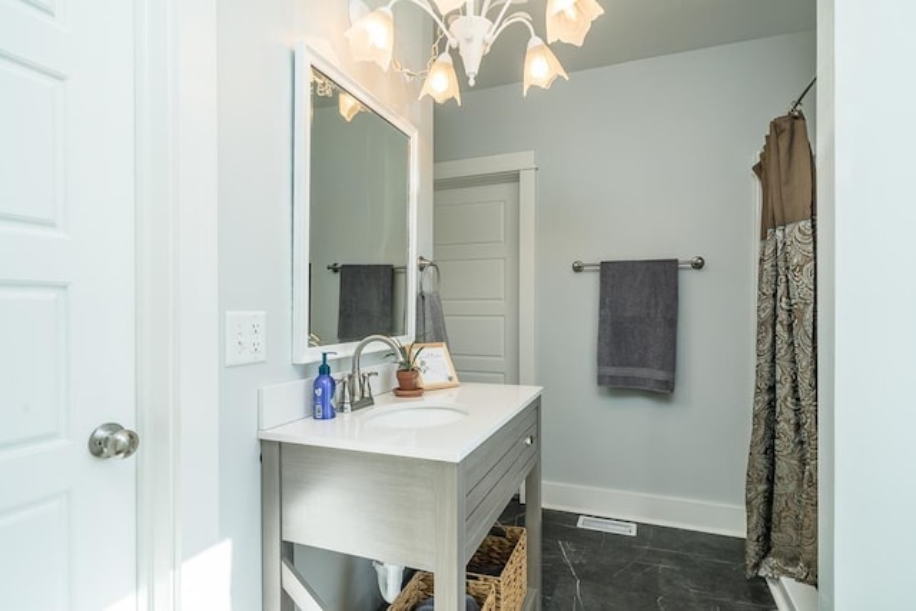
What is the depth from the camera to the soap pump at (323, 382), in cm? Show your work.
Edge pixels: (324, 352), (323, 420)
Actual span parallel to the image plane ~ 18.6 cm
Span in the image = sqrt((324 - 323)**2 + (420 - 352)**2) = 68 px
Focal length ~ 450 px
Distance = focal length * actual span / span in the image = 450 * 18.6 / 68 = 123.1 cm
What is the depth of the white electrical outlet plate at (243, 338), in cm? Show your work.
Edge pixels: (245, 310), (245, 365)
Actual span parallel to the image plane ~ 12.9 cm
Span in the image = 365 - 310 = 55 px
Distance = focal length * actual span / span in the image = 450 * 12.9 / 55 = 105.5 cm
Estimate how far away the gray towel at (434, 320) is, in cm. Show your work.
Edge pixels: (432, 291), (432, 342)
Actual span parallel to the image plane ~ 22.8 cm
Span in the image = 342 - 291 = 51 px
Distance = focal length * actual span / span in the image = 450 * 22.8 / 51 = 201.2 cm
